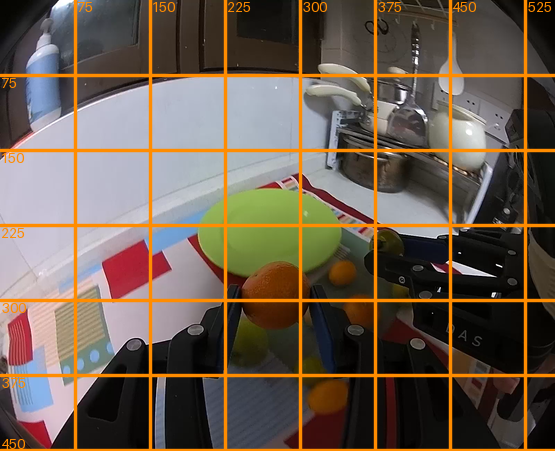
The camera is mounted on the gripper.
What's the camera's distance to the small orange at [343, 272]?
About 24.5 centimeters
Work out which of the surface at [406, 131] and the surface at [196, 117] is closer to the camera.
The surface at [196, 117]
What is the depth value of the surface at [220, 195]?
About 38.0 centimeters
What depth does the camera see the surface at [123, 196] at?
About 26.6 centimeters
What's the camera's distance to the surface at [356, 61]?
About 41.8 centimeters
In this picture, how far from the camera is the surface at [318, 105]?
About 44.8 centimeters
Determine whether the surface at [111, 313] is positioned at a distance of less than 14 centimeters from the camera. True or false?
False
